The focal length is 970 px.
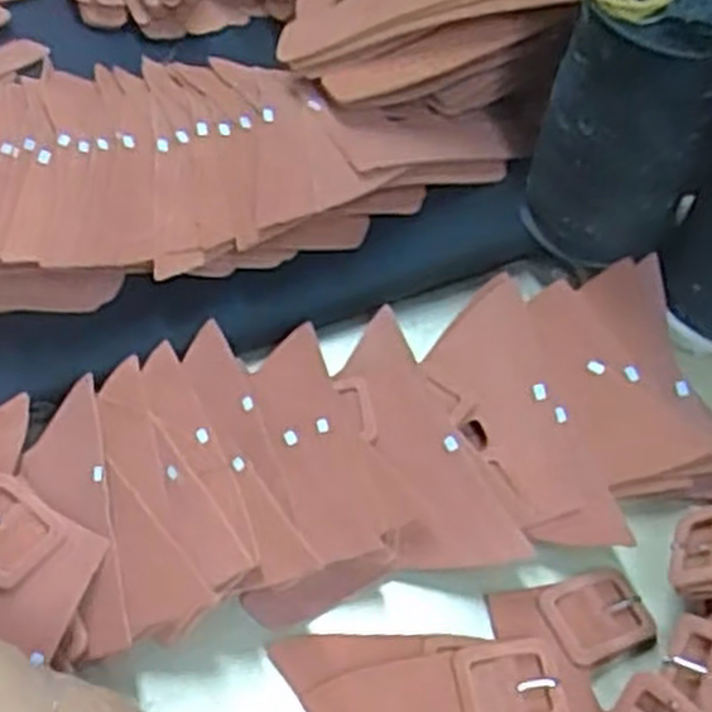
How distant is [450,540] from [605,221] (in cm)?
21.0

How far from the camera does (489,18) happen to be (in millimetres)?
584

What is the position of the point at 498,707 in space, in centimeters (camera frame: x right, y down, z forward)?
(7.2, 17.7, 48.0)

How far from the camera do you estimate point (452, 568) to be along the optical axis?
0.532 meters

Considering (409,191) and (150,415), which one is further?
(409,191)

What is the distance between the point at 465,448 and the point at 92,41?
1.362 ft

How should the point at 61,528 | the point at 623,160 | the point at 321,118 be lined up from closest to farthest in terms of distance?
the point at 61,528 < the point at 623,160 < the point at 321,118

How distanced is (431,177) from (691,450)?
8.84 inches

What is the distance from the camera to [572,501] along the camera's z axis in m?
0.522

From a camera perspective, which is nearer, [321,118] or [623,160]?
[623,160]

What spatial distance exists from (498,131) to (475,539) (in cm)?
27.8

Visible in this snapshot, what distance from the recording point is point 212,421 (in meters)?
0.525

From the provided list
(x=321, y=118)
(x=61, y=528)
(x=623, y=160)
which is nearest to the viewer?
(x=61, y=528)

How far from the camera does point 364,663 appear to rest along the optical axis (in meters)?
0.499

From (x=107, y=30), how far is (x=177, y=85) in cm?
11.5

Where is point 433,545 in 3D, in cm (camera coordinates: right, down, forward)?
(4.1, 10.1, 51.3)

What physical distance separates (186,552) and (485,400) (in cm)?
19.3

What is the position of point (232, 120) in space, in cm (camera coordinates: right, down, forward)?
(-7.6, -14.3, 60.2)

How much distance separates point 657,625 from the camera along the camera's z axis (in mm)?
516

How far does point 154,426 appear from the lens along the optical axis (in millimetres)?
517

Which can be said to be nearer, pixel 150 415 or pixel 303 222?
pixel 150 415

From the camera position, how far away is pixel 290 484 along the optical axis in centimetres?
51.8

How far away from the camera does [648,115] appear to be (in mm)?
516
